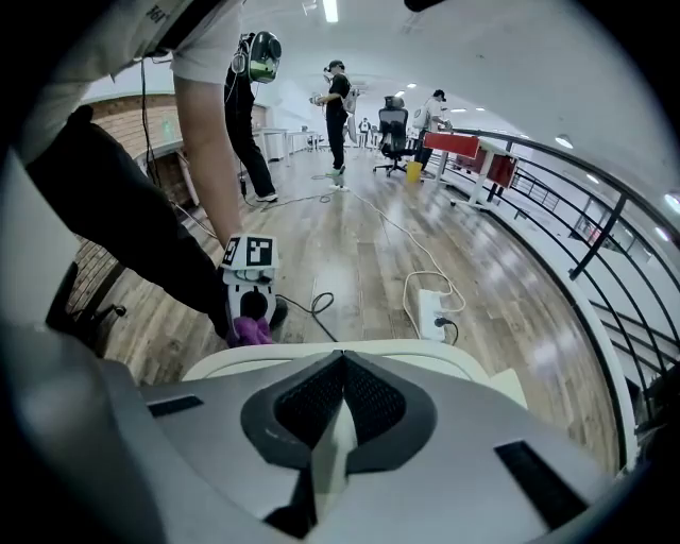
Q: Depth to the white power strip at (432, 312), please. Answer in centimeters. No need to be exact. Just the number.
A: 57
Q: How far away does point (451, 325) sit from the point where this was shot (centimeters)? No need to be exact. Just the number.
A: 55
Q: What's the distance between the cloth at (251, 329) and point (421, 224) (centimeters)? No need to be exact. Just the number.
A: 127
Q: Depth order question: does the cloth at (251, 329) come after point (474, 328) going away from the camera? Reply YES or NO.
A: NO
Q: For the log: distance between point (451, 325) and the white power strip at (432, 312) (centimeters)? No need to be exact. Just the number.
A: 10
